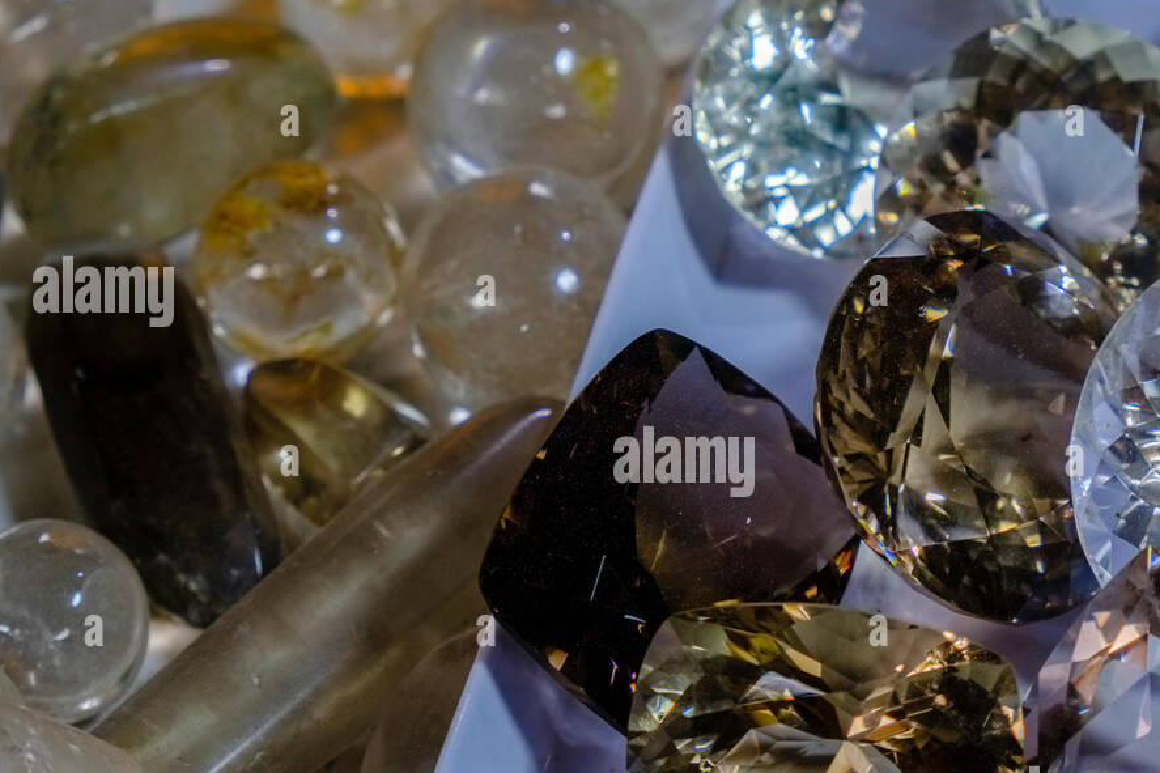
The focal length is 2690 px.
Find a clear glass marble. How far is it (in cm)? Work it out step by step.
Position in the image: (504, 288)
Edge pixels: (433, 417), (572, 179)
Apparent size = sqrt((572 - 433)**2 + (417 - 179)**2) = 276 px
Actual size ~ 2.2 cm
Distance from the camera = focal length * actual size / apparent size = 2690 * 2.2 / 276 = 21.4 cm
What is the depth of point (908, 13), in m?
0.210
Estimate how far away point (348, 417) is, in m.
0.213
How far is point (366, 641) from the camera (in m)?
0.198
